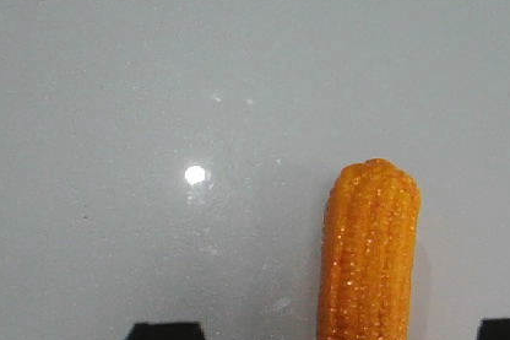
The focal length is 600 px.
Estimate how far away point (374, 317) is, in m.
0.261
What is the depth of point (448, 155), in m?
0.348
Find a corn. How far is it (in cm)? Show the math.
Location: (373, 208)
Endpoints: (319, 305), (408, 313)
Size in the image = √((408 - 319)² + (313 - 305)²) = 89 px
Real size ≈ 4.0 cm
Depth = focal length · real size / size in the image = 600 · 4.0 / 89 = 27.0 cm
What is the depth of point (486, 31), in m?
0.396
